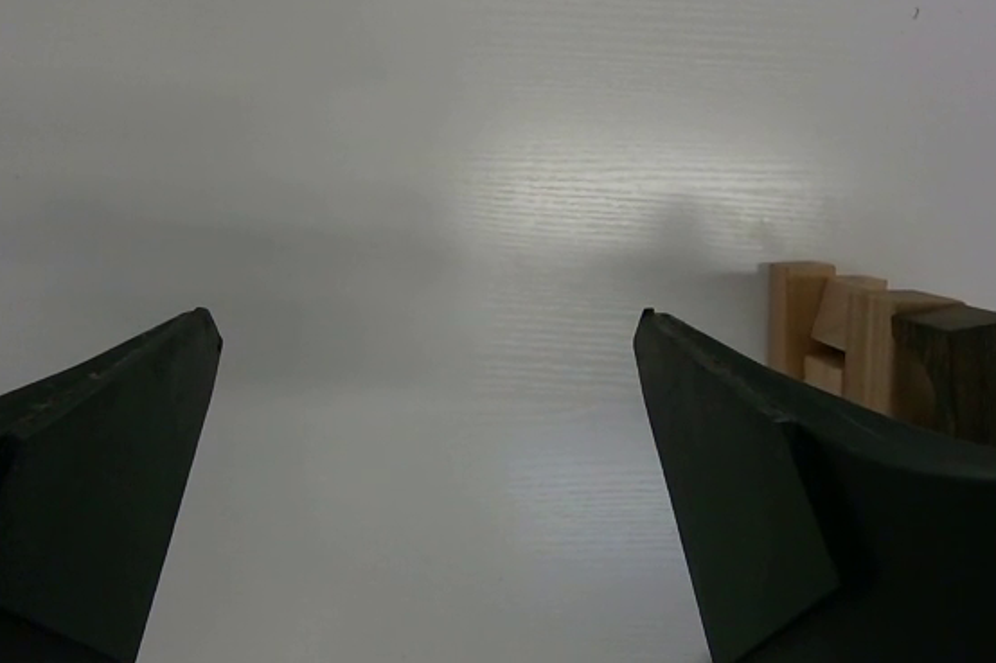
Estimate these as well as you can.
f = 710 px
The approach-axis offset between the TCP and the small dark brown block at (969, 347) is 4.3 cm.
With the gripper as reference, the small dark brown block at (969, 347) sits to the right.
